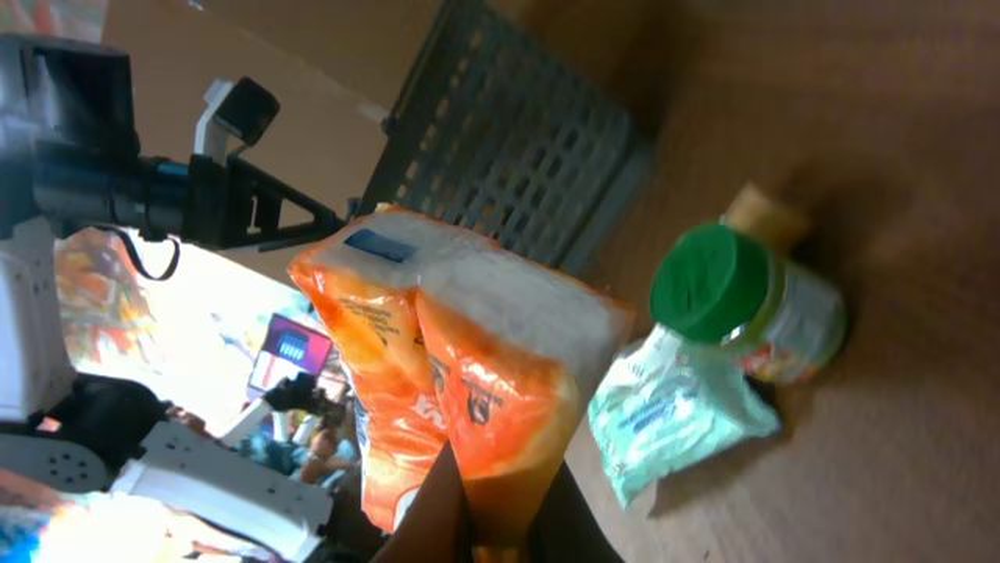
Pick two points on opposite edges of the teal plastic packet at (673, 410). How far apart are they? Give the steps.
Physical size ≈ 8.8 cm
Opposite edges: (640, 343), (699, 460)
Size in pixels = √((699 − 640)² + (460 − 343)²) = 131 px
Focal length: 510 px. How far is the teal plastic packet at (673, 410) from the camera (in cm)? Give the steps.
Depth = focal length × physical size / size in pixels = 510 × 8.8 / 131 = 34.3 cm
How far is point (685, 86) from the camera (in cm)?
59.5
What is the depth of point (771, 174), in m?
0.385
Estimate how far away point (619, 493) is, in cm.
34.8
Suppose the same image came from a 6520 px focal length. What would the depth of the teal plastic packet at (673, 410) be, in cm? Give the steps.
Depth = focal length × physical size / size in pixels = 6520 × 8.8 / 131 = 438.0 cm
